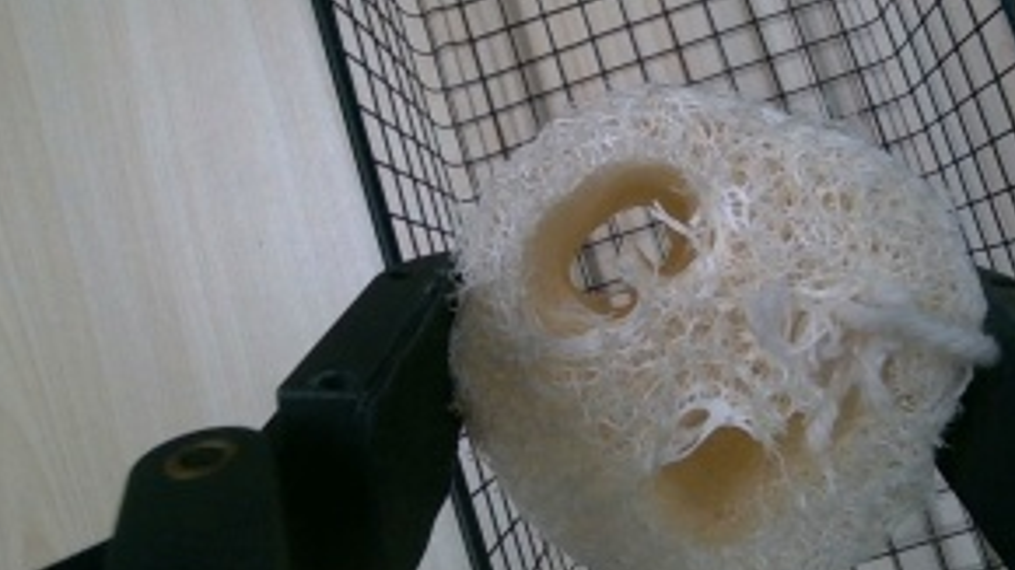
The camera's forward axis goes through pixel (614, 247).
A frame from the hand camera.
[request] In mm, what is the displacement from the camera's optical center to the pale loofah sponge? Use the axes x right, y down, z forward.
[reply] (10, 16, 79)
